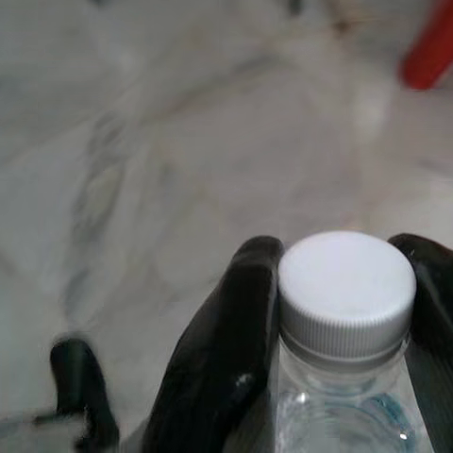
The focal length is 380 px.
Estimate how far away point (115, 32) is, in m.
0.841
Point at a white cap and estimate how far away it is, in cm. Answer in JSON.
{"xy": [347, 283], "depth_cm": 7.4}
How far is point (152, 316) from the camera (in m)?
0.667
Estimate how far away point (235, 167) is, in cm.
80.0
